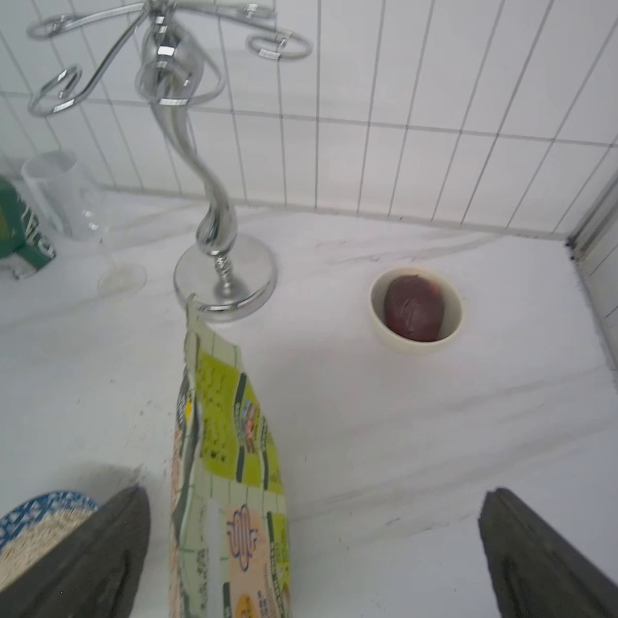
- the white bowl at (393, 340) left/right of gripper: right
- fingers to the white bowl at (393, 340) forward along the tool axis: 28.1 centimeters
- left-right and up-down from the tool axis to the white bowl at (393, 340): 8.6 centimeters to the right, 12.0 centimeters down
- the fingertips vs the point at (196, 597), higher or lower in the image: higher
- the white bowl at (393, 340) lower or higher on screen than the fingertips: higher
